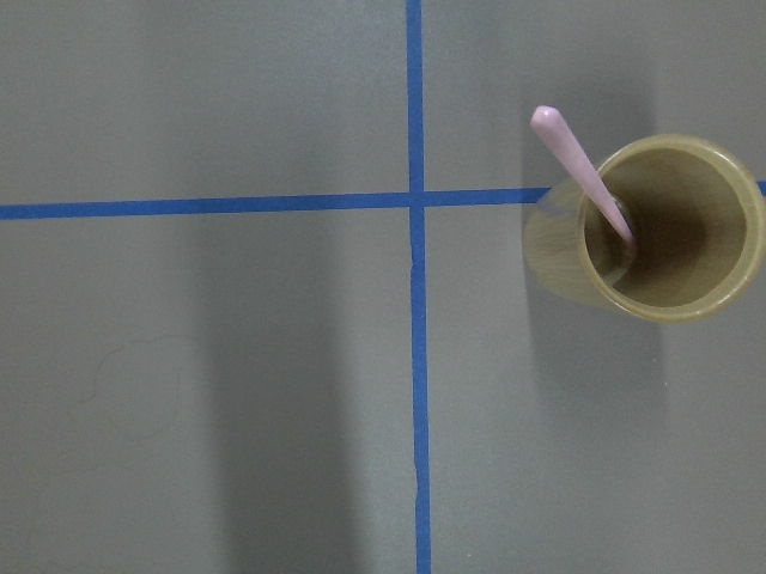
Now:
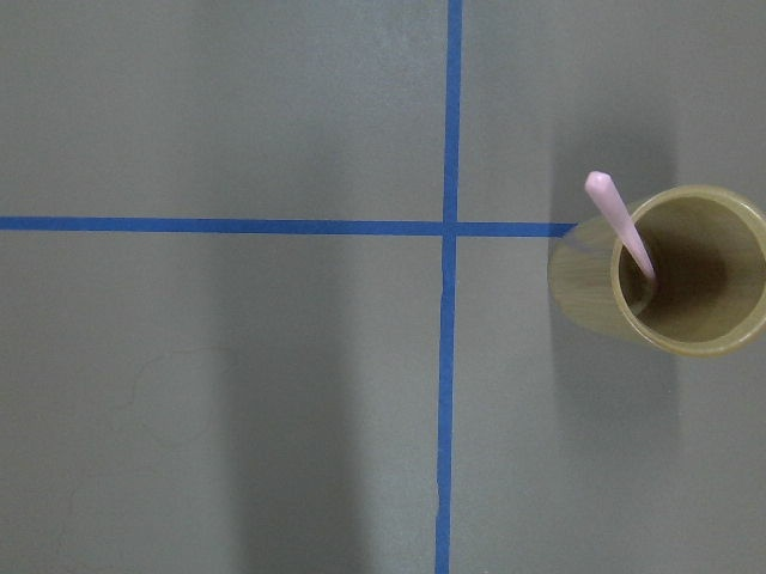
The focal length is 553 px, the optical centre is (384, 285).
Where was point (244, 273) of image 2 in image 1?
[203, 255]
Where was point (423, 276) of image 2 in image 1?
[391, 251]
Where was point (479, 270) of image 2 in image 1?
[450, 242]
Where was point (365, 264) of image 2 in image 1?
[330, 241]
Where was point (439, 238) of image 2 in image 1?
[406, 210]
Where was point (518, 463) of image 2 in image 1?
[499, 441]
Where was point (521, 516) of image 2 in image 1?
[503, 495]
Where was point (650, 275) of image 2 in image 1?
[627, 238]
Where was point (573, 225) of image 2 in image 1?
[547, 189]
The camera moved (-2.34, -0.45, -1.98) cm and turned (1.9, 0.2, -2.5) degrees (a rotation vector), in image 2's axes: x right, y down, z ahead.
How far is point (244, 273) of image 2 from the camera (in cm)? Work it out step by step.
In image 1: (203, 255)
Lens distortion: small
Corrected for the turn = (203, 255) rotated by (-1.9, -0.2, 2.5) degrees = (202, 265)
Parallax in x = 202 - 244 = -42 px
Pixels from centre = 202 - 384 = -182 px
Depth = (focal length · move right - pixels from centre · move ahead) / parallax = (553 · (-2.34) - (-182) · (-1.98)) / (-42) = (-1294.02 - 360.36) / (-42) = -1654.38 / (-42) = 39.4 cm
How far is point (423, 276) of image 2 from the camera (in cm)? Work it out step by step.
In image 1: (391, 251)
Lens distortion: small
Corrected for the turn = (391, 251) rotated by (-1.9, -0.2, 2.5) degrees = (390, 270)
Parallax in x = 390 - 423 = -33 px
Pixels from centre = 390 - 384 = 6 px
Depth = (focal length · move right - pixels from centre · move ahead) / parallax = (553 · (-2.34) - 6 · (-1.98)) / (-33) = (-1294.02 - (-11.88)) / (-33) = -1282.14 / (-33) = 38.9 cm
